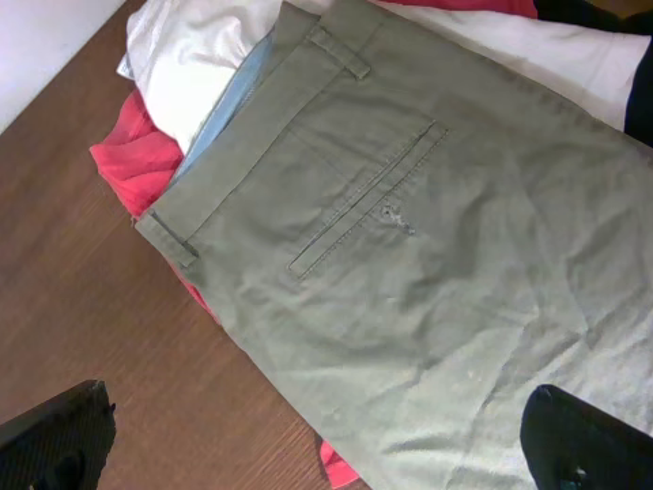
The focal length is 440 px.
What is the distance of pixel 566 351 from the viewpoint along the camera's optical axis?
24.9 centimetres

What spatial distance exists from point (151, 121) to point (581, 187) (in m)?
0.311

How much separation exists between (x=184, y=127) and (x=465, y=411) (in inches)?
10.64

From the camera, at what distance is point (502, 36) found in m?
0.284

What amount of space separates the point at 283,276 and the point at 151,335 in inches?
4.79

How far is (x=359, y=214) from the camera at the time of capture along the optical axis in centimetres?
28.2

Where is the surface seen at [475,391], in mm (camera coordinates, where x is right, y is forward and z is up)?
(85, 254, -84)

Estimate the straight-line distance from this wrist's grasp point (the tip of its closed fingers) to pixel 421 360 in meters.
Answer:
0.178

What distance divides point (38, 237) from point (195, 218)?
0.503ft

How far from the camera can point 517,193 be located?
26.8 cm

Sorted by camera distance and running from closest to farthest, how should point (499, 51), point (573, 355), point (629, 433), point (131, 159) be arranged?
1. point (629, 433)
2. point (573, 355)
3. point (499, 51)
4. point (131, 159)

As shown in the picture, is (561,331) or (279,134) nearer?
(561,331)

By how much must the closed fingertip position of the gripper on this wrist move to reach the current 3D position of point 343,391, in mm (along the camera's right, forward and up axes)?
(12, 170, -53)

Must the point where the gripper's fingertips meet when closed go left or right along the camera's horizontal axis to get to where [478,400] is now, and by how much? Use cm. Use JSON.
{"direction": "right", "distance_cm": 8.9}

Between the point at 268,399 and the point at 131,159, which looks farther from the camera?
the point at 131,159

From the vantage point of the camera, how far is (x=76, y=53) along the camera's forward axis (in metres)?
0.388

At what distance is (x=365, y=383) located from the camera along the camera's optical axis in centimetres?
26.3

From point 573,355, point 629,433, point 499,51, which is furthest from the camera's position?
point 499,51

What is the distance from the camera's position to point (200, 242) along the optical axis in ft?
1.004

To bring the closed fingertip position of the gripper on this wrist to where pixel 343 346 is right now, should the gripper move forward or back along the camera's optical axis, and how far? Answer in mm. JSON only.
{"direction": "forward", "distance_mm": 173}

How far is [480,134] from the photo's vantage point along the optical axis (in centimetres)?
27.9

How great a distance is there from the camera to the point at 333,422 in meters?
0.267

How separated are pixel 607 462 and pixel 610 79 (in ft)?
0.901

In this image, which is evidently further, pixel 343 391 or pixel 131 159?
pixel 131 159

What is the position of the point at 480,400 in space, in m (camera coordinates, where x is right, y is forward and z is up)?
(0.088, 0.253, -0.089)

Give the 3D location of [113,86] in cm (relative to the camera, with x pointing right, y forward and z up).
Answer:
(-18.4, 37.5, 13.7)

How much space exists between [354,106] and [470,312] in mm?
151
